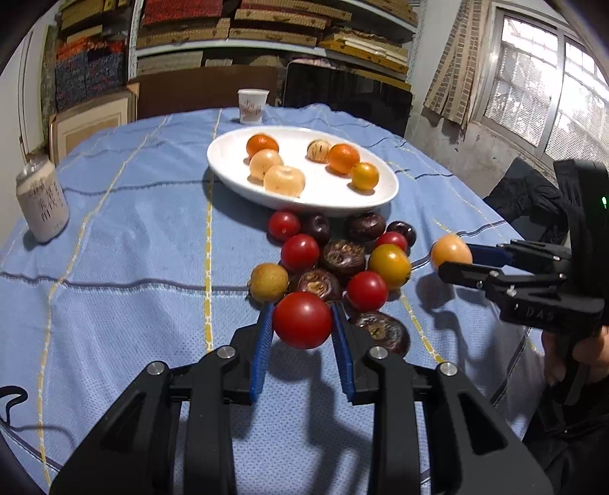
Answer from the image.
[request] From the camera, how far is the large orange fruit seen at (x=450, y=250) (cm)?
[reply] I'd say 16.2cm.
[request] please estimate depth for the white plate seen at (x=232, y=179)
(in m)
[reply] Estimated at 0.206m.
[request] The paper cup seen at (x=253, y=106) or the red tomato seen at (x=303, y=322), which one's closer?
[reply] The red tomato is closer to the camera.
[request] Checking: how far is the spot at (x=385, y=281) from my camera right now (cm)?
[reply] Roughly 17.1cm.
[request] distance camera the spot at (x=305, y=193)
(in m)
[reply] That's 0.269m.
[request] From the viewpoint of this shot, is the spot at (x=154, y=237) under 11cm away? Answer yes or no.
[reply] No
